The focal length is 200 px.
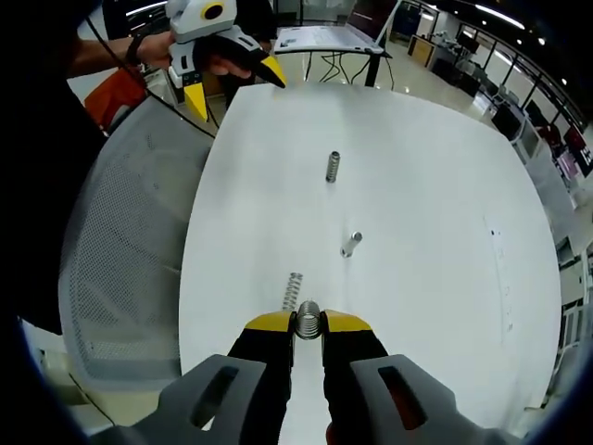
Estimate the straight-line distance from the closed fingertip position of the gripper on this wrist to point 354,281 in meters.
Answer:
0.131

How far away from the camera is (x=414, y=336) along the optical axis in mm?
208

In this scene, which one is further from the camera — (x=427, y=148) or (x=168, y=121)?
(x=427, y=148)

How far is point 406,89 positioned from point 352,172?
2.776 meters

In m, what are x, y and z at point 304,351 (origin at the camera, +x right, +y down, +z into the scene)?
(0.000, 0.152, 0.204)

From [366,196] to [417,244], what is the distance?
0.110 metres

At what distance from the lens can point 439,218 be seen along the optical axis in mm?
283

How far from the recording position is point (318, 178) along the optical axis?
0.307 metres

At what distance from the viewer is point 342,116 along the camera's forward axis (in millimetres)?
383

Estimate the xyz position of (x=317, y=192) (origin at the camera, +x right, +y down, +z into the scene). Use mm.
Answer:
(20, -53, 295)

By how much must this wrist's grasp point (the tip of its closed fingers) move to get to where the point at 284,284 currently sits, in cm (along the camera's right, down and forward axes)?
(-2.8, 1.0, 11.4)

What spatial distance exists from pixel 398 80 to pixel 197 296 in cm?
331.8

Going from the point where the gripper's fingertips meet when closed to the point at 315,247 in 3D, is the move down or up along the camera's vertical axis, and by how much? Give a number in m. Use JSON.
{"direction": "up", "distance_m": 0.035}

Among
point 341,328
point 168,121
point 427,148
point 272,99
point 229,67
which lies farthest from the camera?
point 272,99

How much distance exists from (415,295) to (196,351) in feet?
1.019

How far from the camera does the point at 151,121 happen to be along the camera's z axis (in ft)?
0.698

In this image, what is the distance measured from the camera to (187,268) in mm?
242

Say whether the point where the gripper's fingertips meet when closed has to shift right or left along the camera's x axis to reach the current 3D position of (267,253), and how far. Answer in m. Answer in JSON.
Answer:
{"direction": "left", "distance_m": 0.053}

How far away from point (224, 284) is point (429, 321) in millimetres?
291

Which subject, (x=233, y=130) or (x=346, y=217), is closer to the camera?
(x=346, y=217)

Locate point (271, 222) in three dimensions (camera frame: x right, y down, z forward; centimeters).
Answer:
(-4.7, -0.7, 27.4)

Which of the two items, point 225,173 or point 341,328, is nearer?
point 341,328

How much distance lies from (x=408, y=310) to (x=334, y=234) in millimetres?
151

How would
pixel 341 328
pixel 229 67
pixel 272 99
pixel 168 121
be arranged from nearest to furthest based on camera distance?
pixel 341 328 → pixel 229 67 → pixel 168 121 → pixel 272 99

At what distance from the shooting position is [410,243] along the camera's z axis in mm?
264

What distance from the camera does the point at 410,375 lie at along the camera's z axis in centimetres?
4.2

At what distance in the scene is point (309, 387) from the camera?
18.3 cm
